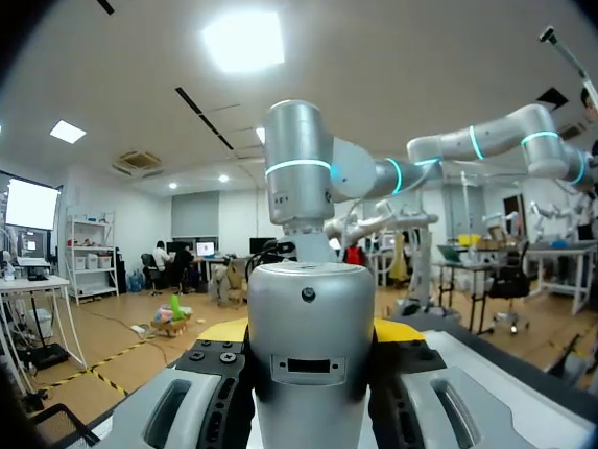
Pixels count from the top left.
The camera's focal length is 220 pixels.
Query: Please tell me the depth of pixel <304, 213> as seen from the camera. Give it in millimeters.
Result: approximately 287 mm
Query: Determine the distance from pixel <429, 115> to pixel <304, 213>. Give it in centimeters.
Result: approximately 308 cm
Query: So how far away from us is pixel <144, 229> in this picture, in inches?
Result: approximately 171 in
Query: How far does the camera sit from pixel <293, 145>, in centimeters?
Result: approximately 29 cm
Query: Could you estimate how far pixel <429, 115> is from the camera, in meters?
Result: approximately 2.35 m
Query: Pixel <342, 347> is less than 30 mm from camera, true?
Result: no
